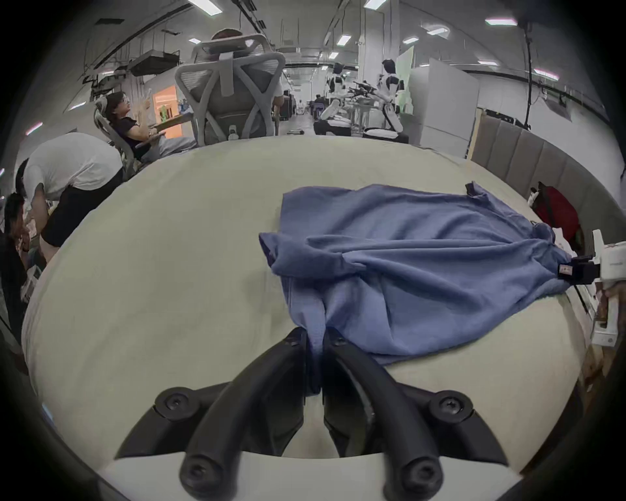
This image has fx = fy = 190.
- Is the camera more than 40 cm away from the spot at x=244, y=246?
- No.
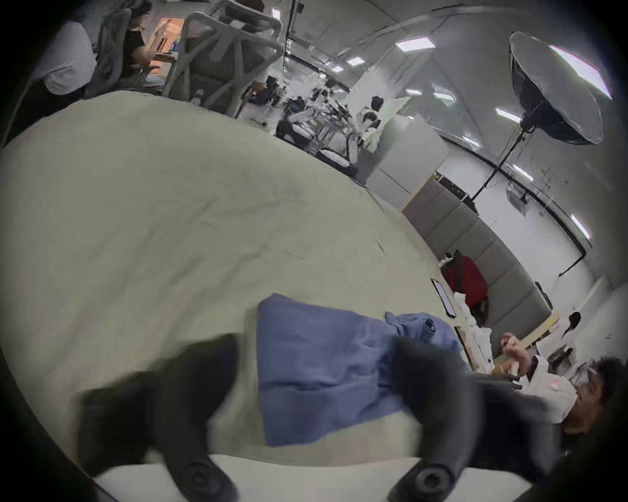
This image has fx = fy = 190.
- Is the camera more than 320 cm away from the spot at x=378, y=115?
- No.
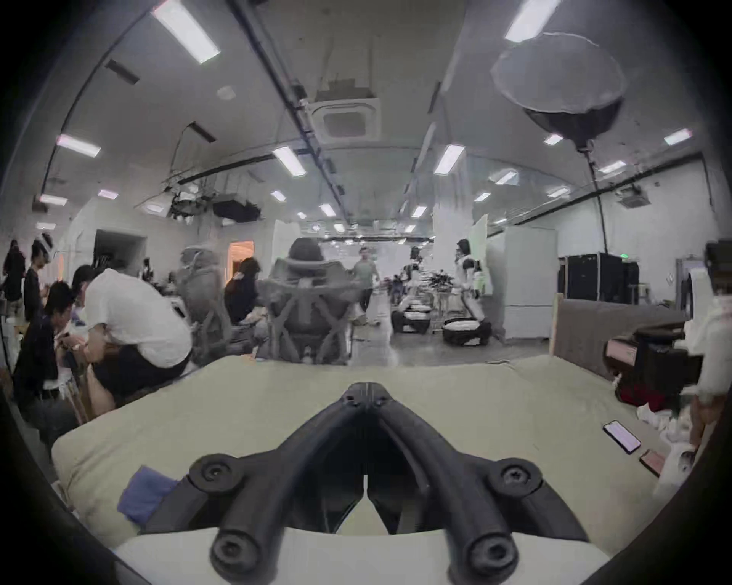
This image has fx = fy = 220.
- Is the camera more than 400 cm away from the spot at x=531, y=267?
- No.
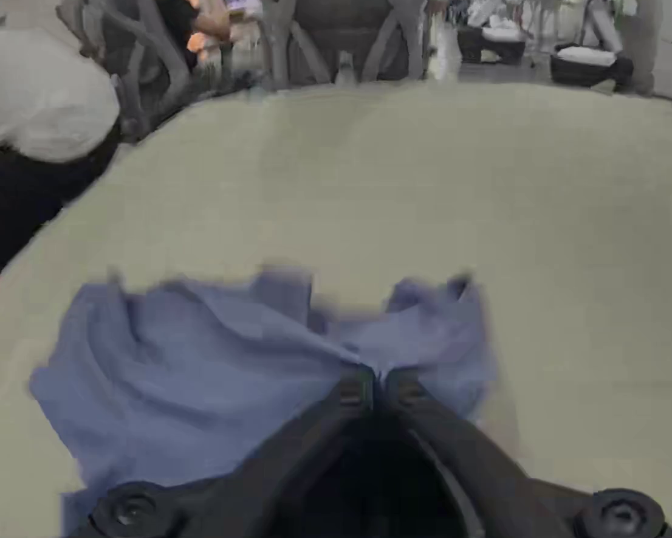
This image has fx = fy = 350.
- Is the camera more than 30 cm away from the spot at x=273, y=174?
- Yes.
